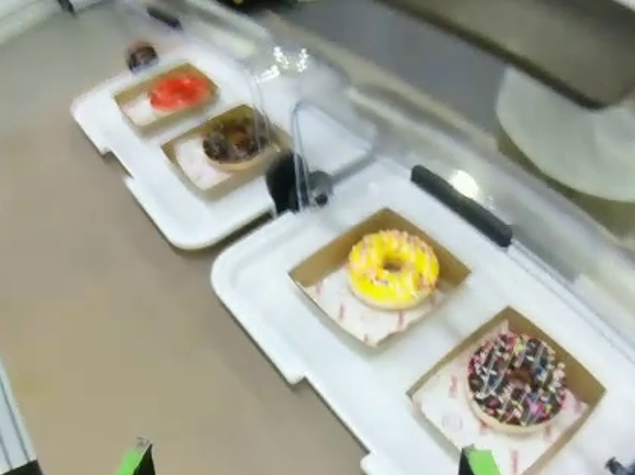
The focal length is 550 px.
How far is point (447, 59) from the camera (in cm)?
238.4
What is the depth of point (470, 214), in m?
0.358
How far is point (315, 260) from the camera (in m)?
0.576
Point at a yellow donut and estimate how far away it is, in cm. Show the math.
Position in the image: (392, 267)
Opposite edges: (348, 270), (438, 270)
Size in pixels = 438 - 348 = 90 px
Physical size ≈ 9.1 cm
Depth = focal length · physical size / size in pixels = 550 · 9.1 / 90 = 55.6 cm
